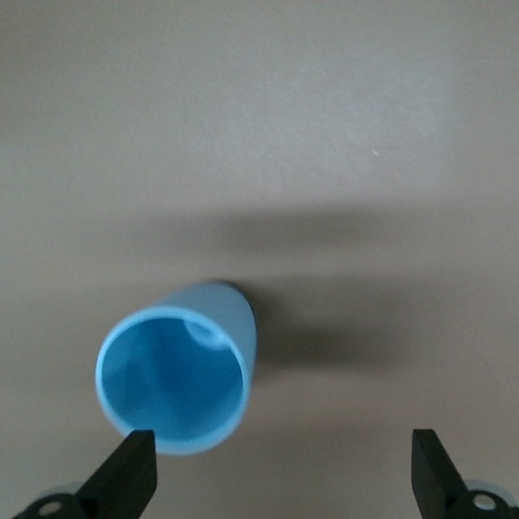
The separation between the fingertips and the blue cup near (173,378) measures 15.0 cm.
